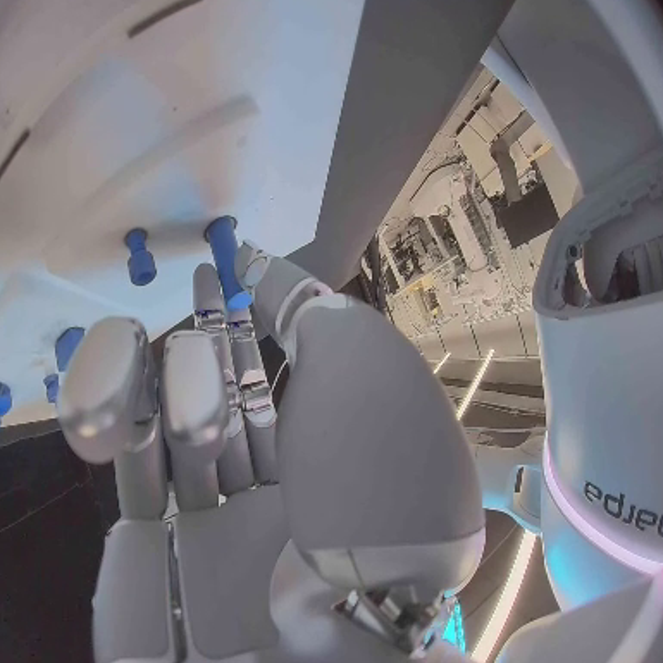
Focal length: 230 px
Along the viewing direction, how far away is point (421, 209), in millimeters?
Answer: 2359 mm.
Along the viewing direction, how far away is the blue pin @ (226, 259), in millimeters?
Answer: 117 mm.
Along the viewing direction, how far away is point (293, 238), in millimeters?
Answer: 212 mm.
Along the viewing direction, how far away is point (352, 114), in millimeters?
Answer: 118 mm.
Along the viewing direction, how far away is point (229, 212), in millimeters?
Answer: 124 mm.
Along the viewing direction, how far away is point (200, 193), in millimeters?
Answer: 96 mm.
